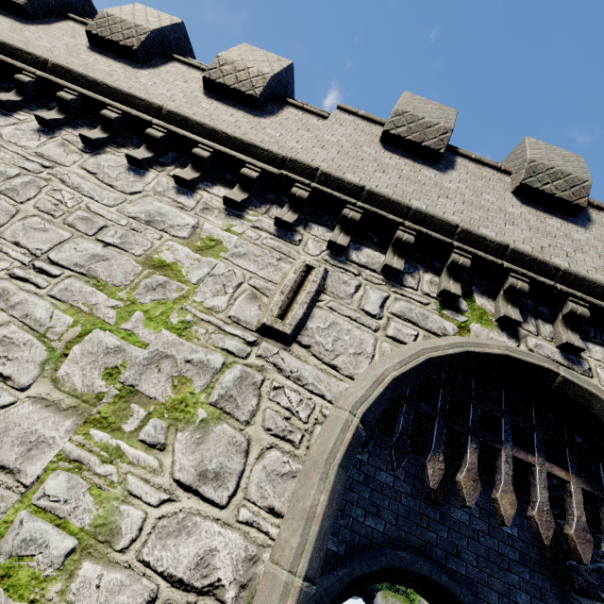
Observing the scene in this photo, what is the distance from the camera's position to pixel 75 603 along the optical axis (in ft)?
7.89

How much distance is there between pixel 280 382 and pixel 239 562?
1710mm

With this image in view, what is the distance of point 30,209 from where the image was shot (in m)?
4.60

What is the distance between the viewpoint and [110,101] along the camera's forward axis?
5.87 meters

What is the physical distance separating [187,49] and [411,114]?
6101mm

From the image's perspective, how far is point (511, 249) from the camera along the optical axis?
5.21 m

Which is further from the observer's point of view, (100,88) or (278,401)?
(100,88)

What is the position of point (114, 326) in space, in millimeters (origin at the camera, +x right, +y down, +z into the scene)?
(-2352, 302, 3791)

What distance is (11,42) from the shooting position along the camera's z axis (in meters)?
6.24

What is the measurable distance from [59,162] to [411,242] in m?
6.27

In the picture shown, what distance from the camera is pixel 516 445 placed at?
566cm

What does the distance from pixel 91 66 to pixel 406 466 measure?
10.4 meters

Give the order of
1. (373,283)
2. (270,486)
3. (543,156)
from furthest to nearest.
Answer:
(543,156)
(373,283)
(270,486)

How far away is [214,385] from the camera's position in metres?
3.56

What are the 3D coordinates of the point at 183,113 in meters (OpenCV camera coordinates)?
(-2.29, -3.64, 5.84)

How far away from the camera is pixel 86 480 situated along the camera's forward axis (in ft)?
9.36

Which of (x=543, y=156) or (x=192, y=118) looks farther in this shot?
(x=543, y=156)

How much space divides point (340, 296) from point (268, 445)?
233 centimetres

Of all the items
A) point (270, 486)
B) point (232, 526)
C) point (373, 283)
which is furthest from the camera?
point (373, 283)

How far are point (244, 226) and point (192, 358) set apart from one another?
252cm

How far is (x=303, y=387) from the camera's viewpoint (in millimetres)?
3732

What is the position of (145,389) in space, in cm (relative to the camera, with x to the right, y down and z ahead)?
(-176, 98, 340)

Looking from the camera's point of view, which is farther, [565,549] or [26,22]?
[26,22]
